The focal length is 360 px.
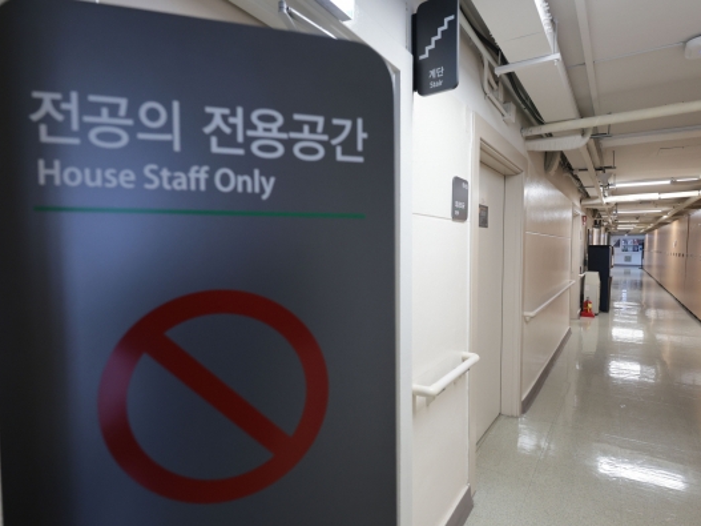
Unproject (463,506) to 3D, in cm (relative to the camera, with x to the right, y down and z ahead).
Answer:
(73, 155, 223)

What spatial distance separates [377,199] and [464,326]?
1.75m

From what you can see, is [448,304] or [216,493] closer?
[216,493]

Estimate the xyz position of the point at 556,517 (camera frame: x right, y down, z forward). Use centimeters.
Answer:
(131, 160, 217)

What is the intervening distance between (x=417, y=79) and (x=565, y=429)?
3.34m

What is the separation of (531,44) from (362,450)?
2.31m

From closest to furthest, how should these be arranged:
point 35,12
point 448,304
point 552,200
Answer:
point 35,12 < point 448,304 < point 552,200

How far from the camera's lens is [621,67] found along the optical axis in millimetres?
2616

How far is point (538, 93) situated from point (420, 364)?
2297mm

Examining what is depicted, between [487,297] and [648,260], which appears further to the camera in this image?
[648,260]

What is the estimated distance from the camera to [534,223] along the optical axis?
3849mm

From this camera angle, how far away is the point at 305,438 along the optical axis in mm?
726

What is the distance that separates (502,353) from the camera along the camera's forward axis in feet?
11.4

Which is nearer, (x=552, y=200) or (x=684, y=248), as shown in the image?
(x=552, y=200)

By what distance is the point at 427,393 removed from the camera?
1632mm

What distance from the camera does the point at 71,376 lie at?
0.61 metres

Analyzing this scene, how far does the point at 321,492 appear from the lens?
746 mm

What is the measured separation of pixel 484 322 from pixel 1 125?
3.26m

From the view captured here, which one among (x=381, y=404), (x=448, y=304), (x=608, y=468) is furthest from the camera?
(x=608, y=468)

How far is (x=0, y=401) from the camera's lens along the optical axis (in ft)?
1.94

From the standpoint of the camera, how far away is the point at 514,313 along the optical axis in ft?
11.1

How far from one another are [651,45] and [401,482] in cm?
314

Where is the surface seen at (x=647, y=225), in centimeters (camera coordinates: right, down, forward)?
(1489, -186, 1685)
